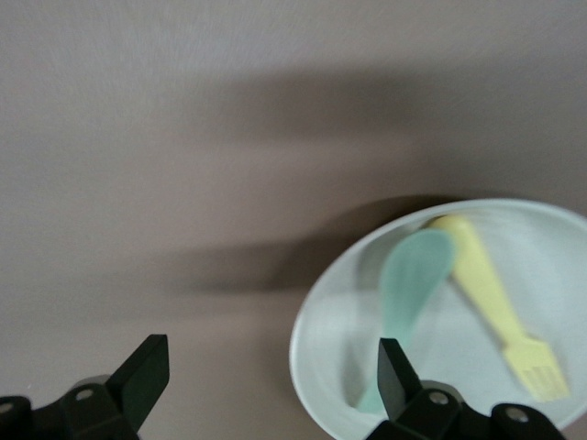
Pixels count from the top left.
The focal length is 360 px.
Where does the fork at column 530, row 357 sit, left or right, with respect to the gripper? right
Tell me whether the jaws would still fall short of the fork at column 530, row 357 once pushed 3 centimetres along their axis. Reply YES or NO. YES
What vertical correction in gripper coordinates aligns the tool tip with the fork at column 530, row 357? down 3.2 centimetres
